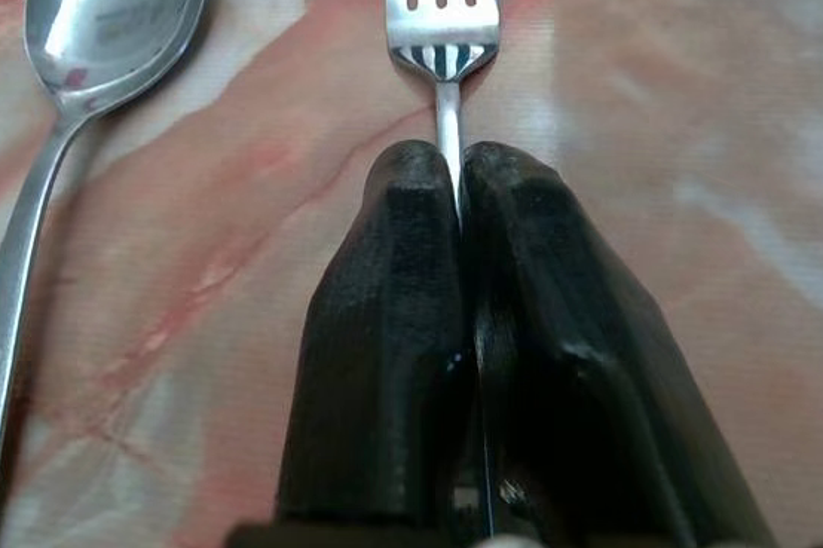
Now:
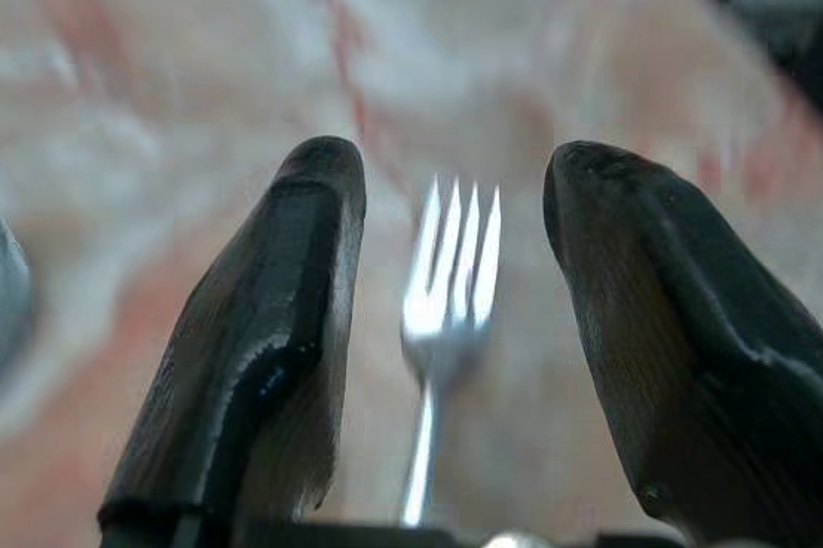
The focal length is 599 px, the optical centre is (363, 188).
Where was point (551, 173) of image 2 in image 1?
on the gripper
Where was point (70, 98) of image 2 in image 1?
out of view
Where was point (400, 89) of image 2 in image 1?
out of view
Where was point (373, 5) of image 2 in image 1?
out of view
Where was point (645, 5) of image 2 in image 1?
out of view
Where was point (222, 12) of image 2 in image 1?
out of view
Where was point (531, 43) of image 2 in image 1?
out of view
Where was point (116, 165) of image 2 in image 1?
out of view
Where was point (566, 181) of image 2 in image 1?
on the gripper
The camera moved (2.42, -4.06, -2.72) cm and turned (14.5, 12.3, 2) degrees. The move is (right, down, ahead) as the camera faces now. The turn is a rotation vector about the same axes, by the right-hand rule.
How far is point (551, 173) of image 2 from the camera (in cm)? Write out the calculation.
In image 1: it moves with the camera, so can't triangulate
Depth by eye ~ 10.1 cm
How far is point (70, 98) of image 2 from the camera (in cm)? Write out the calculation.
In image 1: out of view, so can't triangulate
Depth by eye ~ 21.2 cm
